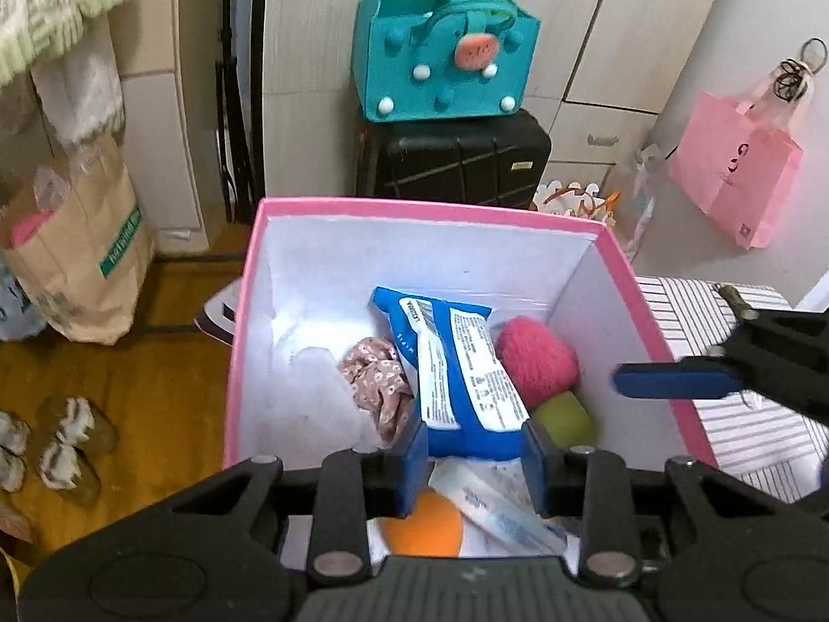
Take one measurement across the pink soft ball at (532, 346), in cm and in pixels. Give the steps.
True span ≈ 5.6 cm
Opposite edges: (516, 317), (558, 394)
Apparent span = √((558 − 516)² + (394 − 317)²) = 88 px
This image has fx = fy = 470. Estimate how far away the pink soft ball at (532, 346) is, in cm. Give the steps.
Depth = focal length × true span / apparent span = 470 × 5.6 / 88 = 29.9 cm
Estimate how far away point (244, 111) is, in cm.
90.3
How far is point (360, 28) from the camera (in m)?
0.634
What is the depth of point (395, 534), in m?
0.207
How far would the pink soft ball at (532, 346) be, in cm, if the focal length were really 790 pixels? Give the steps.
Depth = focal length × true span / apparent span = 790 × 5.6 / 88 = 50.3 cm
